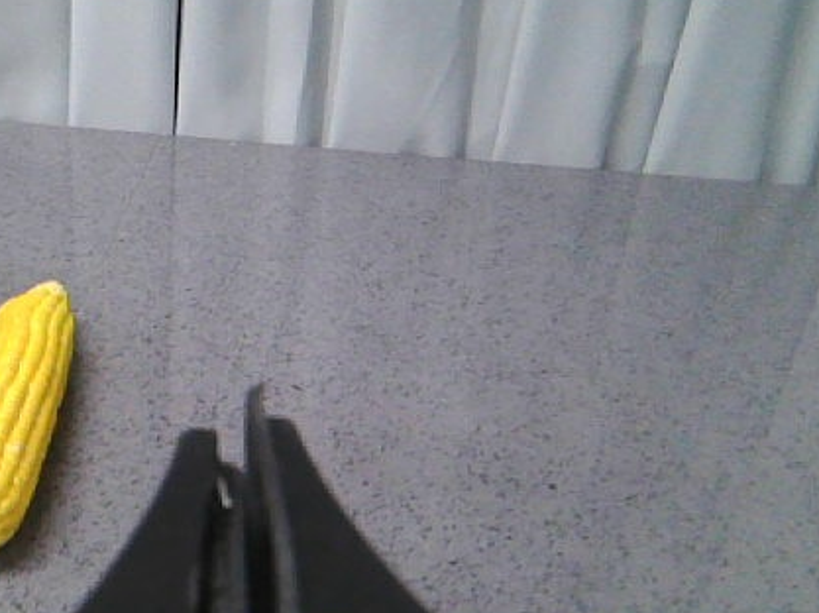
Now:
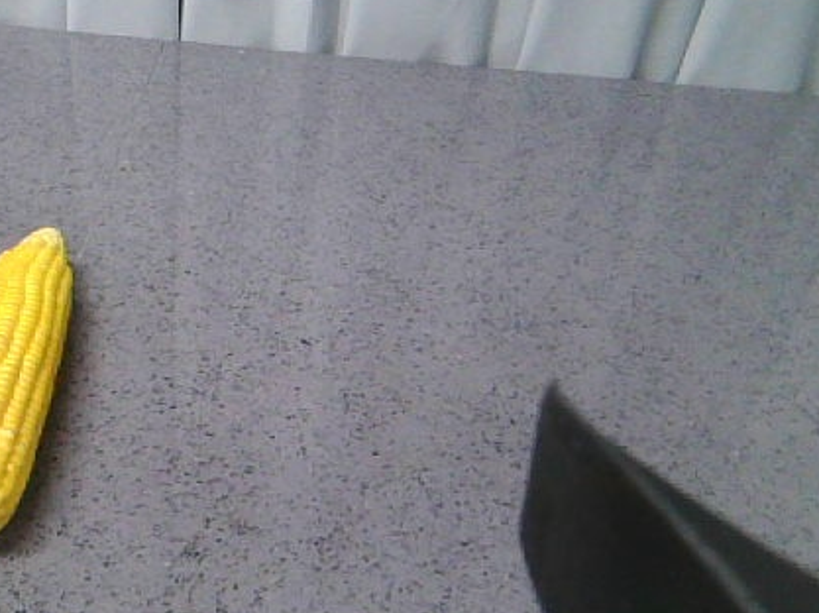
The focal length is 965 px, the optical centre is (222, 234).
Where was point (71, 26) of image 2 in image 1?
[73, 122]
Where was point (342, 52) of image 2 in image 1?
[328, 144]
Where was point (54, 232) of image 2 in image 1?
[57, 286]
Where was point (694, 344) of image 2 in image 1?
[668, 392]
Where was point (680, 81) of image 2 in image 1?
[647, 170]
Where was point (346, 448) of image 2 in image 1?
[337, 479]
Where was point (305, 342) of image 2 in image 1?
[296, 388]
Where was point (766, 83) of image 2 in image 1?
[729, 172]
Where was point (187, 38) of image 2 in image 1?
[182, 132]
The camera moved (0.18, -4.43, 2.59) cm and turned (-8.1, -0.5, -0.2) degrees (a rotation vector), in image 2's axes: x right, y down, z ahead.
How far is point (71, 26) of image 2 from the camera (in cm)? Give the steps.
Match in image 1: (73, 122)
Lens distortion: small
Without the rotation = (73, 122) rotated by (8.1, 0.5, 0.2) degrees = (78, -20)
Parallax in y = -20 - 26 = -46 px
Pixels from centre = -20 - 234 = -254 px
Depth = (focal length * move down - pixels from centre * move ahead) / parallax = (965 * (-4.43) - (-254) * 2.59) / (-46) = (-4274.95 - (-657.86)) / (-46) = -3617.09 / (-46) = 78.6 cm
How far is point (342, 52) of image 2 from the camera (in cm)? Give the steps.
Match in image 1: (328, 144)
Lens distortion: small
Without the rotation = (328, 144) rotated by (8.1, 0.5, 0.2) degrees = (340, 4)
Parallax in y = 4 - 52 = -48 px
Pixels from centre = 4 - 234 = -230 px
Depth = (focal length * move down - pixels from centre * move ahead) / parallax = (965 * (-4.43) - (-230) * 2.59) / (-48) = (-4274.95 - (-595.7)) / (-48) = -3679.25 / (-48) = 76.7 cm
